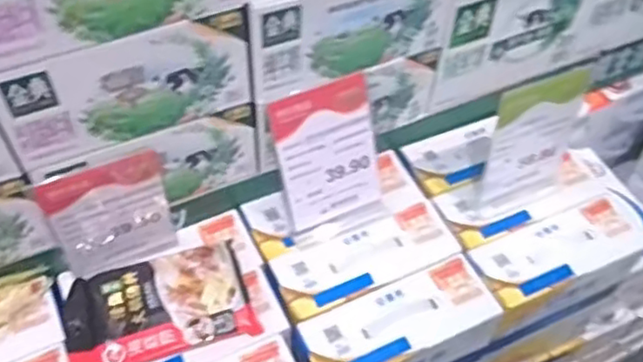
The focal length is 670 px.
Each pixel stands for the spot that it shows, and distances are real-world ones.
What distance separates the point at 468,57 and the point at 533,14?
0.406ft

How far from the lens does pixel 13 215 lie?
85.1 centimetres

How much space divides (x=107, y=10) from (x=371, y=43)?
361mm

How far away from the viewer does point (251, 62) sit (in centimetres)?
84.5

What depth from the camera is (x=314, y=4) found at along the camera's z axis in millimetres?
820

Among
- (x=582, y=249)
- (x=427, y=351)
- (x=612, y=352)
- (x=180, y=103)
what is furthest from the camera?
(x=612, y=352)

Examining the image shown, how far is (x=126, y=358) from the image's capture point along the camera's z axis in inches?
33.71

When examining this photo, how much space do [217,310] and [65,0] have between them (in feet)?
1.421

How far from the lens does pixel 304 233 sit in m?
1.012

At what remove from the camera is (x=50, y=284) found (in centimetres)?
96.8

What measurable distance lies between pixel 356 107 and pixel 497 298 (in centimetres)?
34.0

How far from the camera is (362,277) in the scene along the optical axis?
0.975 meters

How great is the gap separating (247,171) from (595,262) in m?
0.548

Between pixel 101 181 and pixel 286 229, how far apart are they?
314mm

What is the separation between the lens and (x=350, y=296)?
37.65 inches

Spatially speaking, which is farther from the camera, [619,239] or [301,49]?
[619,239]

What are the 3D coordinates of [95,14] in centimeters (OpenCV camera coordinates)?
(-23.3, -17.1, 69.9)

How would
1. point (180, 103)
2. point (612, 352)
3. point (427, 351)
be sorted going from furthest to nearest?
1. point (612, 352)
2. point (427, 351)
3. point (180, 103)

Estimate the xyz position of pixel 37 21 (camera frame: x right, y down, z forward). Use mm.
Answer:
(-278, -156, 667)

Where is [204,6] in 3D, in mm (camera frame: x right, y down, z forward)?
(-129, -193, 754)

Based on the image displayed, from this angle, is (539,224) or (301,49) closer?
(301,49)

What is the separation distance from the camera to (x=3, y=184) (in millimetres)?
811

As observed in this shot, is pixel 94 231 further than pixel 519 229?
No
